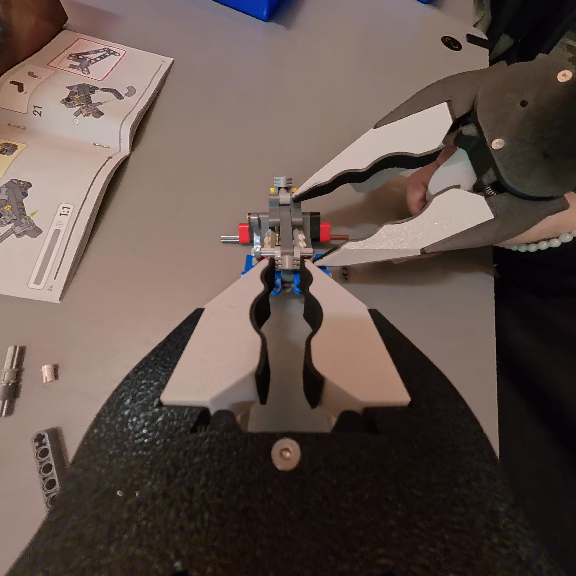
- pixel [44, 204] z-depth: 0.17 m.
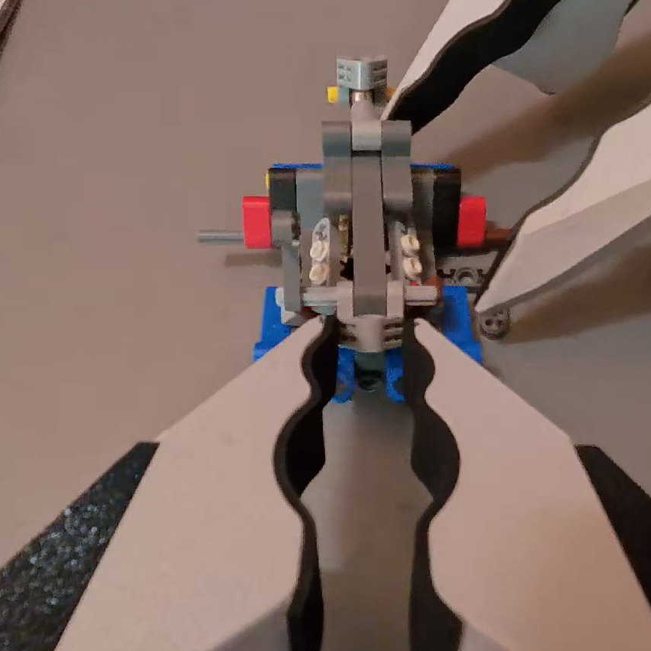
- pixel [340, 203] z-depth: 0.17 m.
